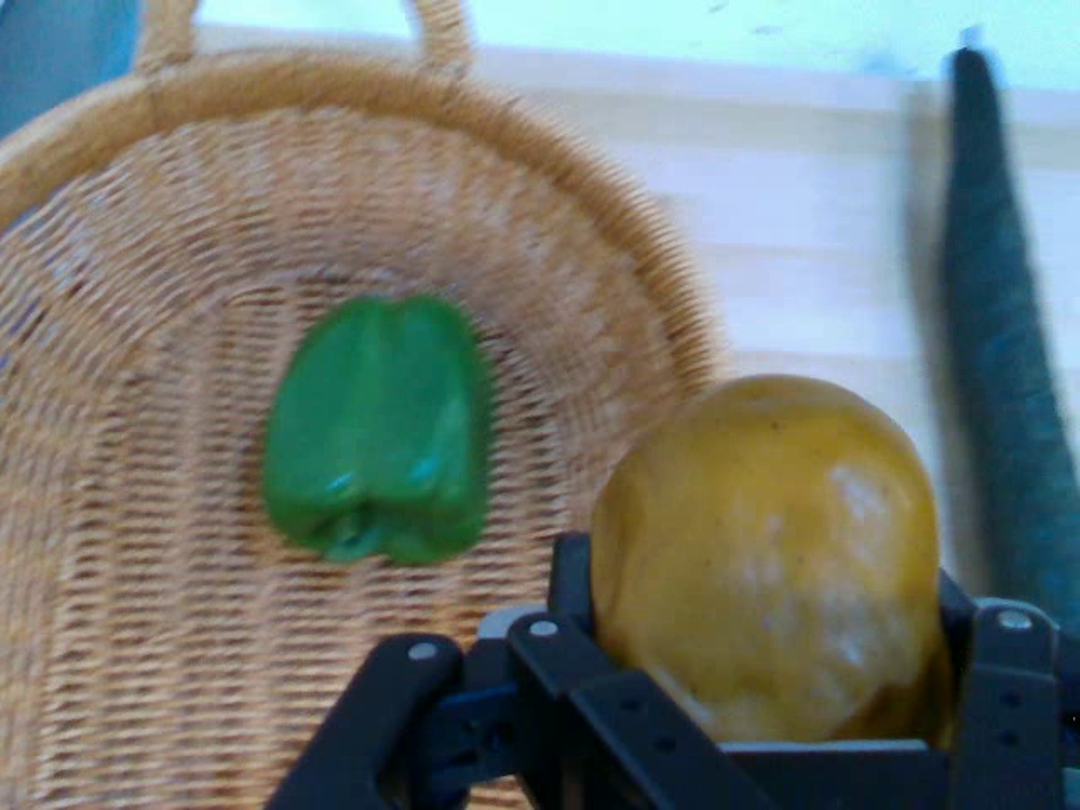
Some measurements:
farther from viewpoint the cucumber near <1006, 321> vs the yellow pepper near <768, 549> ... The cucumber
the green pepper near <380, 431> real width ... 7 centimetres
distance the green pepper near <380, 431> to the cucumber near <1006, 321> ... 24 centimetres
